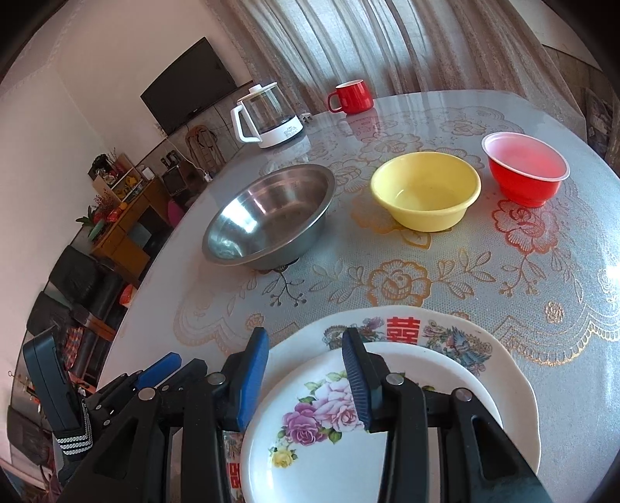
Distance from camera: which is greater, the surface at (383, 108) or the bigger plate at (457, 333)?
The surface at (383, 108) is farther.

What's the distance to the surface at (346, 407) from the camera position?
132 mm from the camera.

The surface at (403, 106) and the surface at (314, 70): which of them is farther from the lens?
The surface at (314, 70) is the farther one.

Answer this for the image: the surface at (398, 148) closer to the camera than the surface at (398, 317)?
no

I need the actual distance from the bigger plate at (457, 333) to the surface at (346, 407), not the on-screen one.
It's about 82 mm.

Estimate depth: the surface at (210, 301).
The depth is 284 mm.

